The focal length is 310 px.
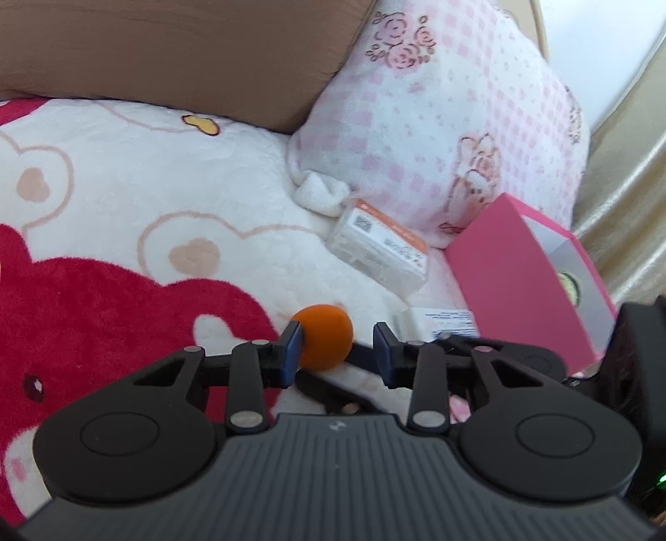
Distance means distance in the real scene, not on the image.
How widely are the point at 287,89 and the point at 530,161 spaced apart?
1.212ft

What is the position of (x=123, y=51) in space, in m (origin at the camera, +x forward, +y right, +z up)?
(0.174, -0.181, 0.175)

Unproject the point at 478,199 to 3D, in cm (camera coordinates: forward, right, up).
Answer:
(34.2, 17.1, 6.9)

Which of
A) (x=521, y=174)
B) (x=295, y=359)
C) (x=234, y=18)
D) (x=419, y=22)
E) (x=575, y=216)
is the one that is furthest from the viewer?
(x=575, y=216)

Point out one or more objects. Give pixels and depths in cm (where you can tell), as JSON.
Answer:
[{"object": "pink checked pillow", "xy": [454, 112], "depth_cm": 29.8}, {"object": "white leaflet box", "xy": [441, 320], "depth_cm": 25.2}, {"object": "pink box", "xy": [528, 274], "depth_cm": 26.1}, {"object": "orange label", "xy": [380, 249], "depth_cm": 25.0}, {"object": "beige curtain", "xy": [624, 187]}, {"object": "orange fuzzy ball", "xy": [327, 342], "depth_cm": 14.8}]

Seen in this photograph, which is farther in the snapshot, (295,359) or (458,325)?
(458,325)

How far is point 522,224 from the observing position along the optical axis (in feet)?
0.893

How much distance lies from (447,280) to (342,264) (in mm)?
141

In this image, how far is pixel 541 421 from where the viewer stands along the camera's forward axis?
5.1cm

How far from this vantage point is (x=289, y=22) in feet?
0.726

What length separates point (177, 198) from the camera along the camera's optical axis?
200 millimetres

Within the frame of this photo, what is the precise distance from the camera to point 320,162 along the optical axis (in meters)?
0.278

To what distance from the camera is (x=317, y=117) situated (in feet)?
0.921

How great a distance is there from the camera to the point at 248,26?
8.25 inches

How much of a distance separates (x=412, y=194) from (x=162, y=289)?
0.772 ft

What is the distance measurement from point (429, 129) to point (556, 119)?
1.048 feet

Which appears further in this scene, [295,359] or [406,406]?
[406,406]

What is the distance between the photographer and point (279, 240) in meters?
0.233
